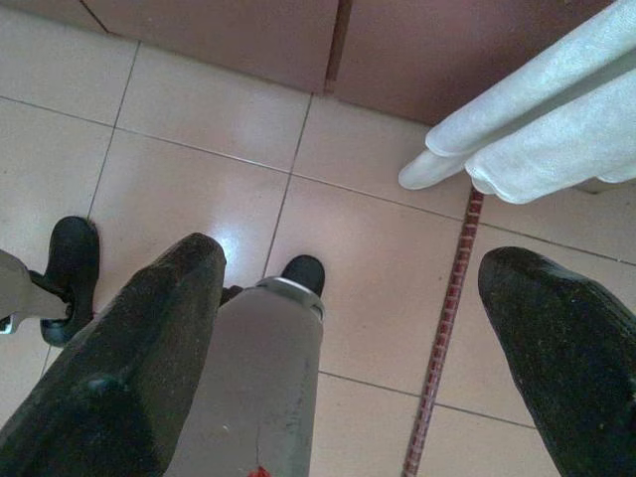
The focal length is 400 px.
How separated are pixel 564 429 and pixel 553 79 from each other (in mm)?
268

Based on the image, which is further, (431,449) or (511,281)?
(431,449)

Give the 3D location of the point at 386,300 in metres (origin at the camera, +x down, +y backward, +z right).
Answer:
(0.111, -0.654, 0.115)

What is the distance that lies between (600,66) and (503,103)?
3.06 inches

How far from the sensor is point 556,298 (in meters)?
0.071

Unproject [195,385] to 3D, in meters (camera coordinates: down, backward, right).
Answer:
(0.031, -0.082, -0.025)

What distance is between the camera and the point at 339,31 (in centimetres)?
44.7

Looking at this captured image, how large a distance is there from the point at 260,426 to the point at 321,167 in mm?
557

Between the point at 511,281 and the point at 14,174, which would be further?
the point at 14,174

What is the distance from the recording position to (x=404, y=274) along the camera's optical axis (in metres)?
0.655

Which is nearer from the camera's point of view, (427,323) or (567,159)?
(567,159)

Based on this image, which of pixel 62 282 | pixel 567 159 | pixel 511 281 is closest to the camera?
pixel 511 281

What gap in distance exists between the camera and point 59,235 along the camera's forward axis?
24.57 inches

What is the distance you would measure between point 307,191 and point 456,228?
0.254 meters

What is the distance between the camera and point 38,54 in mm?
634

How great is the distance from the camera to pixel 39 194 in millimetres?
624

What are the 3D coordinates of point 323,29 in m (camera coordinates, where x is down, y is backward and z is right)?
(-0.231, -0.451, 0.009)

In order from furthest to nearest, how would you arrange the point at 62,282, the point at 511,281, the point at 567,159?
the point at 62,282, the point at 567,159, the point at 511,281

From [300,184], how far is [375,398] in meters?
0.374

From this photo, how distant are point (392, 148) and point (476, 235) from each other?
20.1 cm

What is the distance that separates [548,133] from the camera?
27.6 cm

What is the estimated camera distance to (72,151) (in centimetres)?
62.9

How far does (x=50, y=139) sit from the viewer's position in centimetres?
62.8
